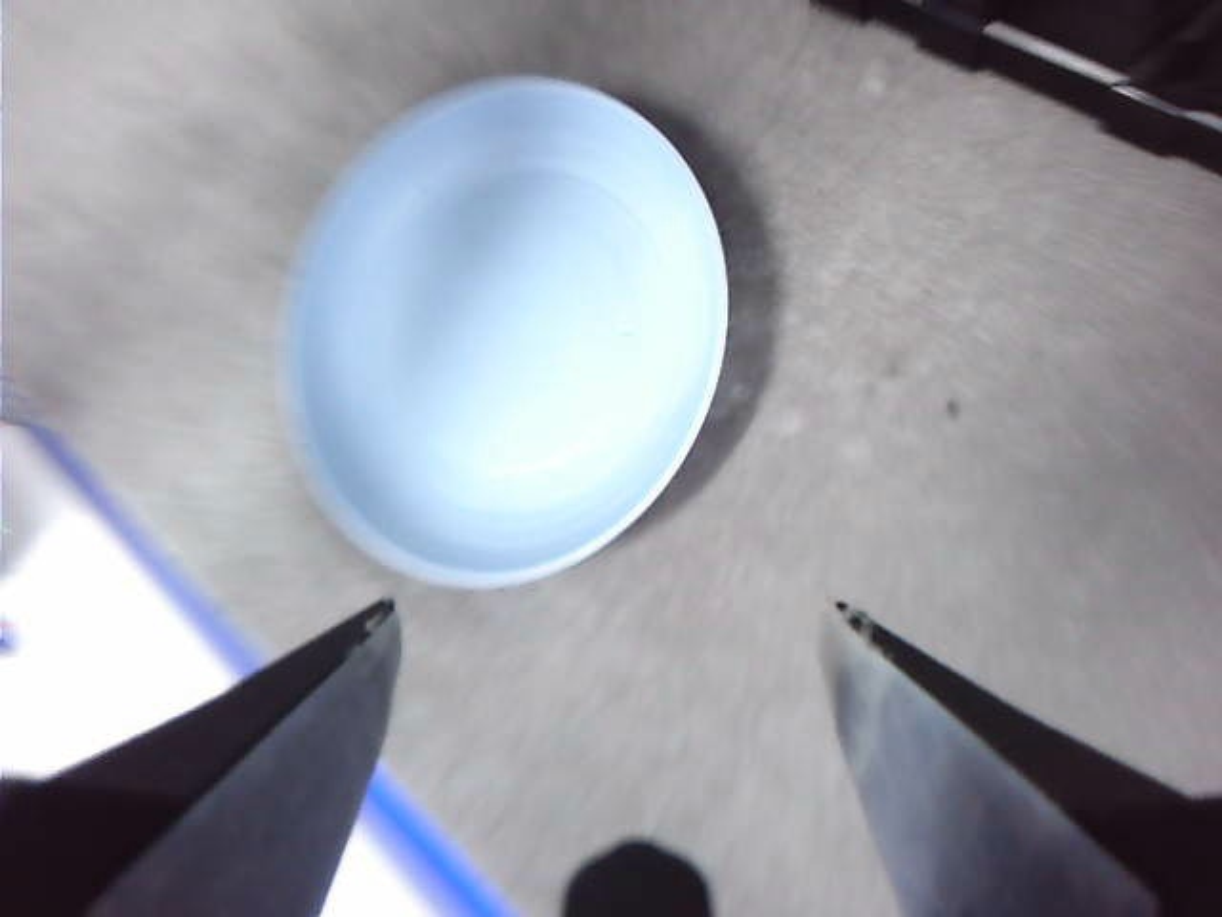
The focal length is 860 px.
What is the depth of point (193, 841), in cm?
7.6
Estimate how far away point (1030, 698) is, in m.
0.279
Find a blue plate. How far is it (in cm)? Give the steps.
Pixel: (505, 327)
Opposite edges: (506, 79), (506, 585)
Size in pixels = 585 − 79 = 506 px
Physical size ≈ 20.1 cm
Distance = focal length × physical size ÷ size in pixels = 860 × 20.1 ÷ 506 = 34.2 cm
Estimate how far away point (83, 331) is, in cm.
45.9
